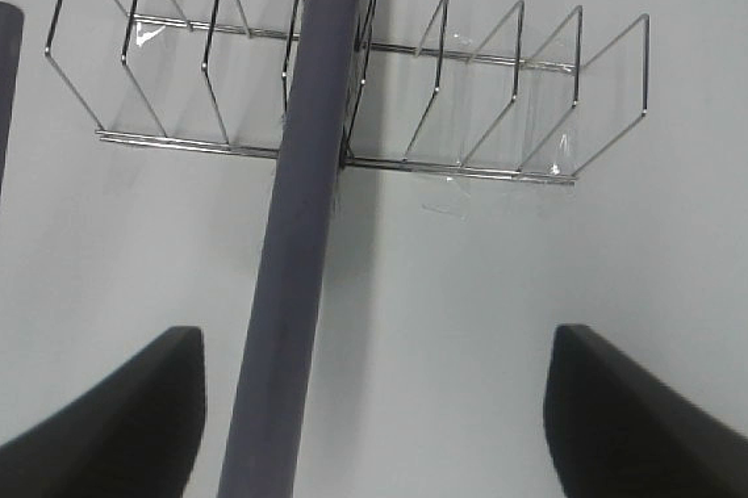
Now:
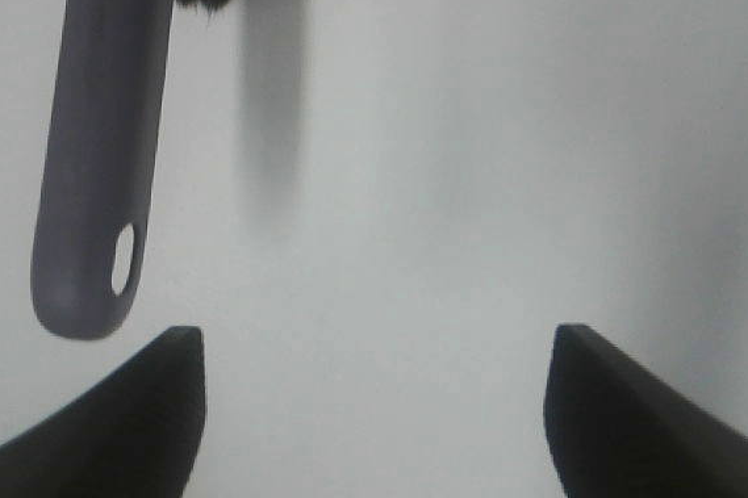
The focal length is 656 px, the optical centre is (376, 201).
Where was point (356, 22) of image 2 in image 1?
[410, 310]
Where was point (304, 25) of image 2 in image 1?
[368, 310]
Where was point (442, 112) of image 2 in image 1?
[479, 387]
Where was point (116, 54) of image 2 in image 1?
[291, 366]
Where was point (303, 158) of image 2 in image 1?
[361, 424]
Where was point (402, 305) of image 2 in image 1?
out of view
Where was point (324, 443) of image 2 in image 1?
out of view
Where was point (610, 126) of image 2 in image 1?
hidden
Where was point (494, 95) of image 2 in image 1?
[521, 374]
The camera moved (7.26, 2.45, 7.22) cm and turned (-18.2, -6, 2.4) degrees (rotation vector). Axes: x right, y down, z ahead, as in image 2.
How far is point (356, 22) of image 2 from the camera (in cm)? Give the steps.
Same point in image 1: (410, 310)
Lens distortion: small
With the camera's turn undone = (410, 310) rotated by (18.2, 6, -2.4) degrees = (480, 97)
Parallax in x = 480 - 356 = 124 px
Pixels from centre = 480 - 376 = 104 px
Depth = (focal length * move right - pixels from centre * move ahead) / parallax = (656 * 7.26 - 104 * 7.22) / 124 = (4762.56 - 750.88) / 124 = 4011.68 / 124 = 32.4 cm
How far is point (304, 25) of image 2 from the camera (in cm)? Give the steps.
Same point in image 1: (368, 310)
Lens distortion: small
With the camera's turn undone = (368, 310) rotated by (18.2, 6, -2.4) degrees = (438, 99)
Parallax in x = 438 - 304 = 134 px
Pixels from centre = 438 - 376 = 62 px
Depth = (focal length * move right - pixels from centre * move ahead) / parallax = (656 * 7.26 - 62 * 7.22) / 134 = (4762.56 - 447.64) / 134 = 4314.92 / 134 = 32.2 cm
